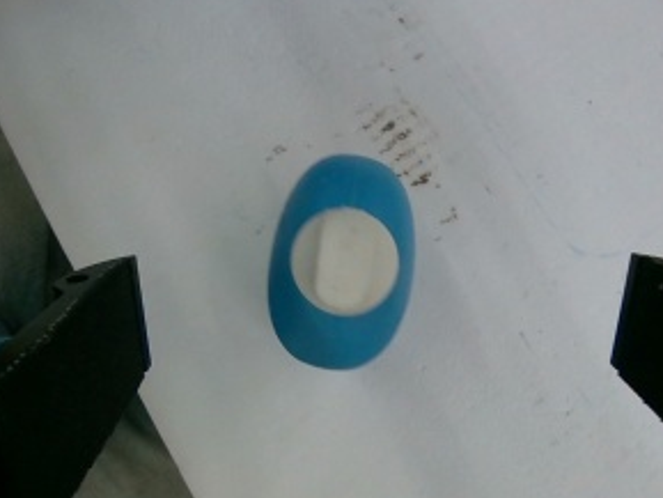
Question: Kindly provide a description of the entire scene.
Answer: The photograph looks down on a blue, oval, bottle-like object with a round white top, placed on a whitish surface. Dark brown marks and faint scuffs appear on the surface near the object. Black gripper fingers enter from the left and right edges, and a darker area is visible beyond the surface at the lower left.

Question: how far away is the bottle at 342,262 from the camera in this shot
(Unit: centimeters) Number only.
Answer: 15.5

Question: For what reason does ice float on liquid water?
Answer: Ice floats because it is less dense than liquid water.

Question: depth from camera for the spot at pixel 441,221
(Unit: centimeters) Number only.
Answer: 34.9

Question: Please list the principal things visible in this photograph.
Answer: A blue bottle-like object with a white round top, a whitish surface, and two black gripper fingers

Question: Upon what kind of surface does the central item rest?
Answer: A flat, whitish, marked surface

